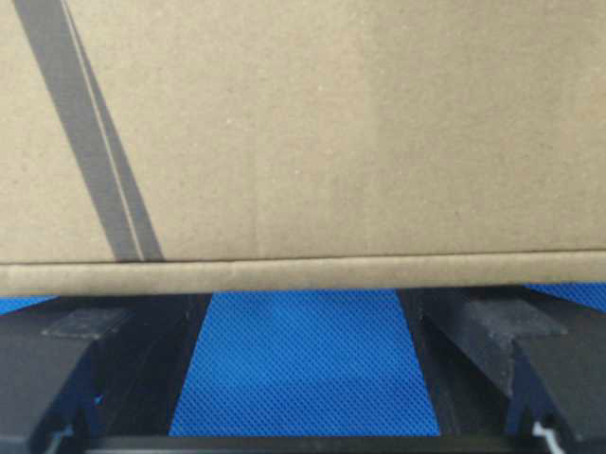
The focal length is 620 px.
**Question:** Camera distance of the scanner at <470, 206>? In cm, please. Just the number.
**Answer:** Not in the image

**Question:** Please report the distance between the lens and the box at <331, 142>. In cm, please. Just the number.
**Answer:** 8.1

